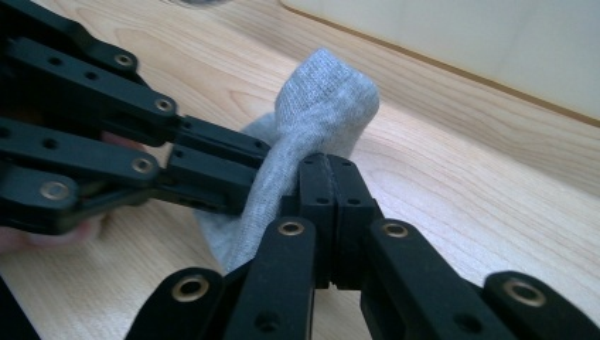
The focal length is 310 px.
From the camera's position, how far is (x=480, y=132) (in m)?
0.153

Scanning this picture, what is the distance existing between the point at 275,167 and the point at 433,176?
0.086m

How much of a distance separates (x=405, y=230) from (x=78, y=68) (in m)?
0.111

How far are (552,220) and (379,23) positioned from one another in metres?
0.134

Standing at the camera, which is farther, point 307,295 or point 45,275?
point 45,275

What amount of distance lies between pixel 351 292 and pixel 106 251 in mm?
108

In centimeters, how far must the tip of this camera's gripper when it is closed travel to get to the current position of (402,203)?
4.4

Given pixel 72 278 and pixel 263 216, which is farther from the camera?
pixel 72 278

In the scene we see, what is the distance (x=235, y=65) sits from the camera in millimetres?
199

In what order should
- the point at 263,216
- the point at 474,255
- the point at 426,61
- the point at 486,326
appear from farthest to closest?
the point at 426,61 > the point at 474,255 > the point at 263,216 > the point at 486,326

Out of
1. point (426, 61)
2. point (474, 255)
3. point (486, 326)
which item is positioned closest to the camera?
point (486, 326)

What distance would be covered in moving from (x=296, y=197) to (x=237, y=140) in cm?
3.9

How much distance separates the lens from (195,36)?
0.725 feet

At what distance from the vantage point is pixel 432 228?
128mm

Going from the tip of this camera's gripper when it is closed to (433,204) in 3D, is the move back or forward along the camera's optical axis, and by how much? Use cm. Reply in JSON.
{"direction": "forward", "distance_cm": 2.2}

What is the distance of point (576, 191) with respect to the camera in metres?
0.131

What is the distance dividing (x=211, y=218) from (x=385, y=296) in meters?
0.079

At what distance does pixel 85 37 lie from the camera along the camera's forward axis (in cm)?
10.7

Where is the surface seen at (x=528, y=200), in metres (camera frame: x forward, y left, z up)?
(0.131, -0.099, -0.013)

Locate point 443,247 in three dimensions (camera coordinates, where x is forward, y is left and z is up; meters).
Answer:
(0.124, -0.058, -0.031)

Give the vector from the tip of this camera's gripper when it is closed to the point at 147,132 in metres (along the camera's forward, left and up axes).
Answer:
(0.000, 0.065, 0.020)

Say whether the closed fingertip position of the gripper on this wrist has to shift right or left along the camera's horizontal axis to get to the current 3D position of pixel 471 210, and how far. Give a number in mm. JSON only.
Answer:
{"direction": "right", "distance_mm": 65}

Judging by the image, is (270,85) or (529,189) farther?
(270,85)

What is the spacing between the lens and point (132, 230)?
14.1 centimetres

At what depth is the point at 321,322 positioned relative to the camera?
113mm

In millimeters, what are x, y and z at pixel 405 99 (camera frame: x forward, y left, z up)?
(169, -58, 38)

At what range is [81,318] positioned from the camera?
0.122m
